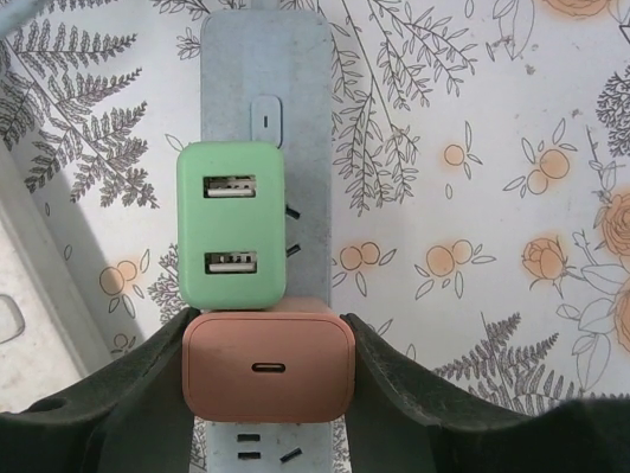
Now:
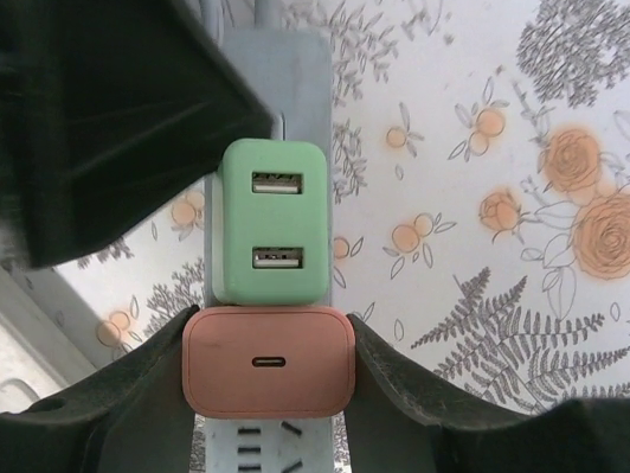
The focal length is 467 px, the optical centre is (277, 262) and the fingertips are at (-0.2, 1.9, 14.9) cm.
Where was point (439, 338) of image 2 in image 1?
[451, 376]
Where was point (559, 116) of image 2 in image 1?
[628, 175]
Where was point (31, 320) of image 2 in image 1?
[38, 241]
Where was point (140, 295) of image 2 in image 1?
[154, 250]
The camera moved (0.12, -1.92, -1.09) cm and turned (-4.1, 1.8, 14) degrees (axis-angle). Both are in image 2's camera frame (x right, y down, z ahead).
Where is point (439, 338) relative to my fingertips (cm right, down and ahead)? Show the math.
In image 1: (451, 376)
Lens distortion: small
Without the rotation = (451, 376) rotated by (4.1, -1.8, -14) degrees = (451, 298)
Shift in y = 298 − 338 = -40 px
Pixels from centre = 298 − 262 = 36 px
Depth = (focal length × move down − pixels from centre × move ahead) / shift = (467 × (-1.92) − 36 × (-1.09)) / (-40) = (-896.64 − (-39.24)) / (-40) = -857.4 / (-40) = 21.4 cm
Right of the camera = (x − centre x) × depth / focal length = (439 − 277) × 21.4 / 467 = 7.4 cm
Down from the camera = (y − centre y) × depth / focal length = (338 − 262) × 21.4 / 467 = 3.5 cm
Offset = (right, down, depth) − fingertips = (7.4, 3.5, 21.4) − (-0.2, 1.9, 14.9) = (7.6, 1.6, 6.5) cm
Between the fingers? no
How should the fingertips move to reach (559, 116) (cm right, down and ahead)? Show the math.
In image 1: (628, 175)
Lens distortion: small
Without the rotation = (628, 175) rotated by (4.1, -1.8, -14) degrees = (578, 61)
Shift in y = 61 − 116 = -55 px
Pixels from centre = 61 − 262 = -201 px
Depth = (focal length × move down − pixels from centre × move ahead) / shift = (467 × (-1.92) − (-201) × (-1.09)) / (-55) = (-896.64 − 219.09) / (-55) = -1115.73 / (-55) = 20.3 cm
Right of the camera ≈ 12.4 cm
Down from the camera ≈ -6.4 cm
Offset = (right, down, depth) − fingertips = (12.4, -6.4, 20.3) − (-0.2, 1.9, 14.9) = (12.6, -8.3, 5.4) cm
Between the fingers? no
